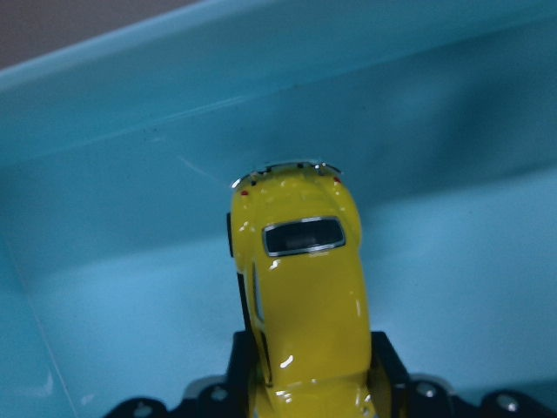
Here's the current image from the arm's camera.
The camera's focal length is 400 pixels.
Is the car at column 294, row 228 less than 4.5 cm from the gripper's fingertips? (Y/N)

N

